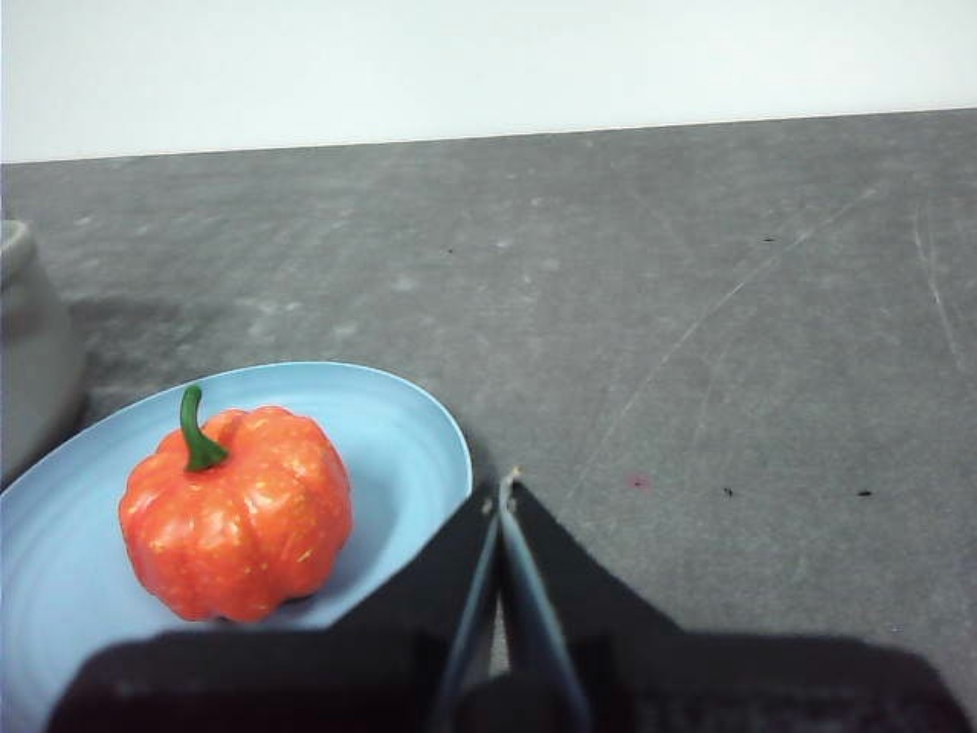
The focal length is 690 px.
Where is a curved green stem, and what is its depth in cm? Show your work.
Position in the image: (208, 454)
Edges: (182, 401), (209, 465)
Size in the image = sqrt((209 - 182)**2 + (465 - 401)**2) = 69 px
Real size ~ 2.5 cm
Depth = focal length * real size / size in the image = 690 * 2.5 / 69 = 25.0 cm
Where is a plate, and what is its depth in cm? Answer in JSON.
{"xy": [77, 599], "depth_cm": 26.9}
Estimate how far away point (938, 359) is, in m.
0.342
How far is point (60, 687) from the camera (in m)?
0.237
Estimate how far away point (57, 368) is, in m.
0.322
